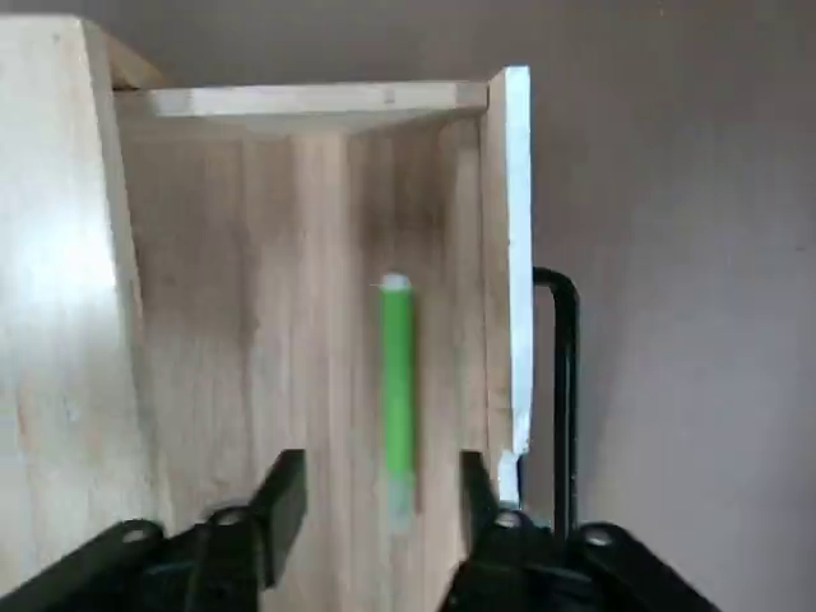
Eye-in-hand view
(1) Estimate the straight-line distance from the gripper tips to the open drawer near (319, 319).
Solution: 9.6 centimetres
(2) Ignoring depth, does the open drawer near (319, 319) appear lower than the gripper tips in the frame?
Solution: no
